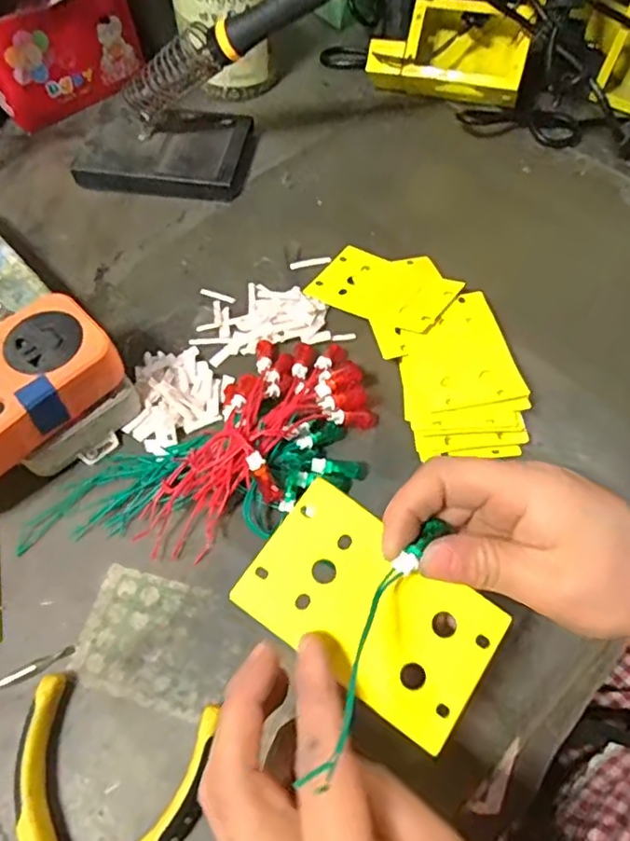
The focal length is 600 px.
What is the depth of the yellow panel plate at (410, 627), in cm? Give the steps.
Endpoints: (268, 539), (473, 692)
Actual span ~ 10.1 cm
Span in pixels = sqrt((473 - 268)**2 + (692 - 539)**2) = 256 px
Distance = focal length * actual span / span in pixels = 600 * 10.1 / 256 = 23.7 cm
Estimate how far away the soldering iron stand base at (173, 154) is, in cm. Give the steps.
Endpoints: (77, 152), (248, 167)
Actual span ~ 14.1 cm
Span in pixels = sqrt((248 - 77)**2 + (167 - 152)**2) = 172 px
Distance = focal length * actual span / span in pixels = 600 * 14.1 / 172 = 49.2 cm
